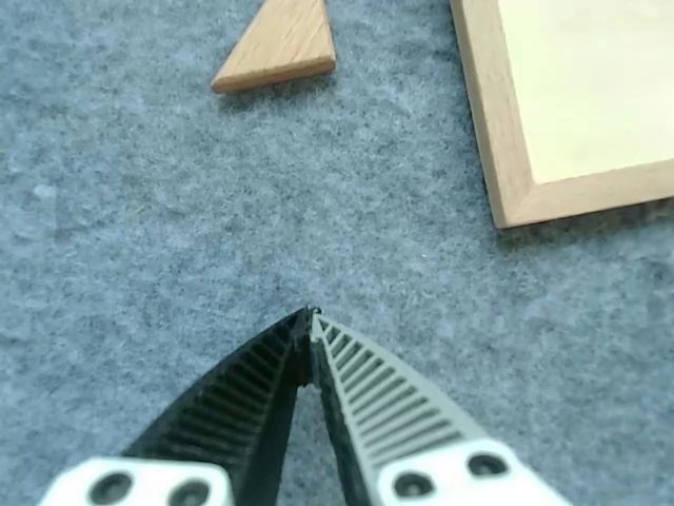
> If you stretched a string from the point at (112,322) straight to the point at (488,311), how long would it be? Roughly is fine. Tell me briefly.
The Euclidean distance from the point at (112,322) to the point at (488,311) measures 10 cm.
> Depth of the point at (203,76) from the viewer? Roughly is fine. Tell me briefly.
In this image, the depth of the point at (203,76) is roughly 13 cm.
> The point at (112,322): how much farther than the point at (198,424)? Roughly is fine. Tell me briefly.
Relative to the point at (198,424), the point at (112,322) is further back by 5 cm.
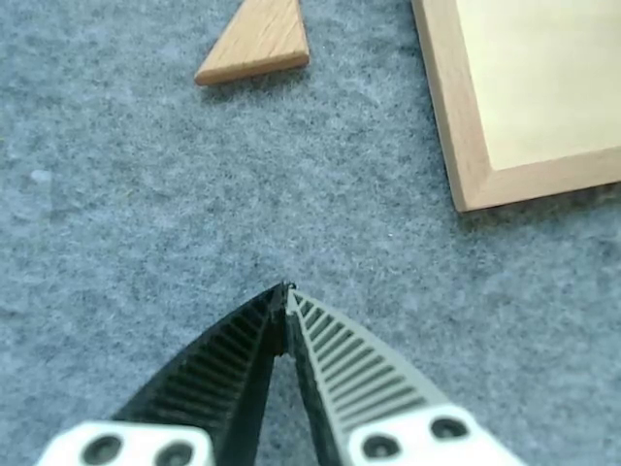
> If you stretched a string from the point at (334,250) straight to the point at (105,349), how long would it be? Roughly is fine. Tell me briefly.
The Euclidean distance from the point at (334,250) to the point at (105,349) measures 7 cm.
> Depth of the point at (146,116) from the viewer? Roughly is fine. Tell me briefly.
In this image, the depth of the point at (146,116) is roughly 13 cm.
